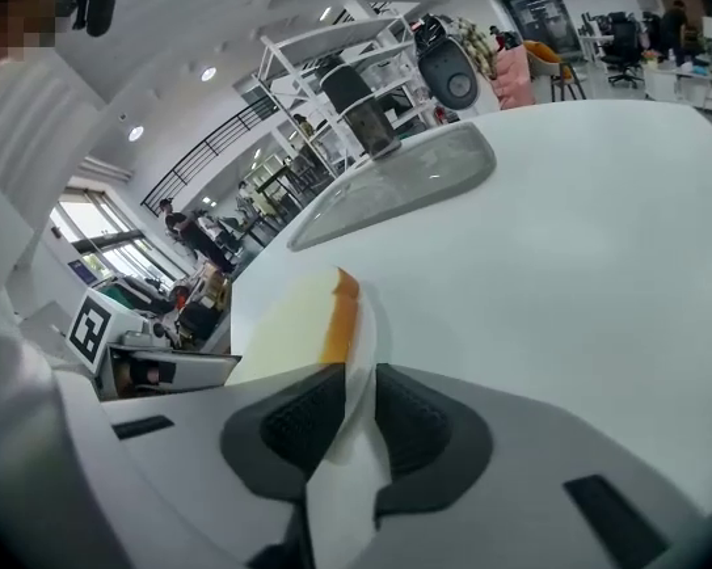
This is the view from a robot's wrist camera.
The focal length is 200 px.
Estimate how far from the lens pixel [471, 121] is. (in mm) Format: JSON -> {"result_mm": 278}
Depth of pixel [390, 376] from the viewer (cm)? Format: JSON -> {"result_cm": 9.1}
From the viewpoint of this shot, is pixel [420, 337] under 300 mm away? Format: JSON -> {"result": true}
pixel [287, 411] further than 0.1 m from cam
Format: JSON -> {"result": false}
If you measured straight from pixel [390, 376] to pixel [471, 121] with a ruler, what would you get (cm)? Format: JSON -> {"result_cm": 45.6}
